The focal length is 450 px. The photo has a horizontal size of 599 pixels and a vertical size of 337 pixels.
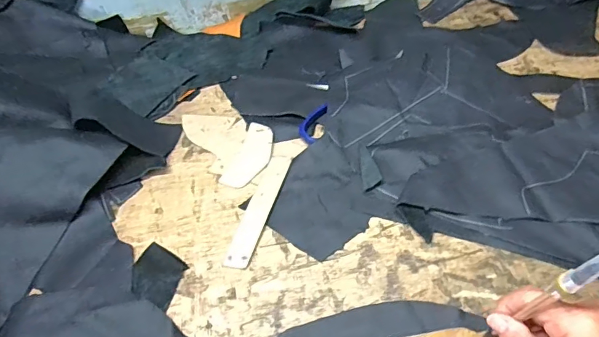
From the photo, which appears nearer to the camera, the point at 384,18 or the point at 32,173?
the point at 32,173

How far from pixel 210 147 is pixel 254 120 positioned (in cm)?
6.0

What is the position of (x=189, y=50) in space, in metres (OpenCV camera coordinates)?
(-0.153, -0.165, 0.630)

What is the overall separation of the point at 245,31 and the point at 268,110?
0.16 metres

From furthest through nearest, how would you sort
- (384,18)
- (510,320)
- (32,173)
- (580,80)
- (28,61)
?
(384,18) > (28,61) > (580,80) > (32,173) > (510,320)

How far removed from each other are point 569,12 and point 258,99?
43.2 centimetres

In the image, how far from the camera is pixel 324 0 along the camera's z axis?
0.62 meters

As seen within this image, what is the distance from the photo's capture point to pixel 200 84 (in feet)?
1.93

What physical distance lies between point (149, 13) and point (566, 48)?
56.2 centimetres

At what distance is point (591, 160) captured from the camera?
441 millimetres

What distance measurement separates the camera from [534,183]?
43.4 centimetres

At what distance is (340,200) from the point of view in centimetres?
45.2

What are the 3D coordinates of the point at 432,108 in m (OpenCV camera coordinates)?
(0.153, -0.069, 0.507)

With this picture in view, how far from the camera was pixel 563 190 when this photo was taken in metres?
0.43

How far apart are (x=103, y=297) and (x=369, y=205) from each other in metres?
0.26

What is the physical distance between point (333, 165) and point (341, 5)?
30.1 cm

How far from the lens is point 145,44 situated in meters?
0.64

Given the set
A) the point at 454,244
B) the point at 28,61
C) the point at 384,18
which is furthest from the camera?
the point at 384,18

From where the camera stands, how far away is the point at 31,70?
1.822 ft

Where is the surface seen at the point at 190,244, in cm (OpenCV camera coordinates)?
(-10.8, 7.5, 44.6)

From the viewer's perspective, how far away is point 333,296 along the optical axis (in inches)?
15.65

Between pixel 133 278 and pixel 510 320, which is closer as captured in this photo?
pixel 510 320
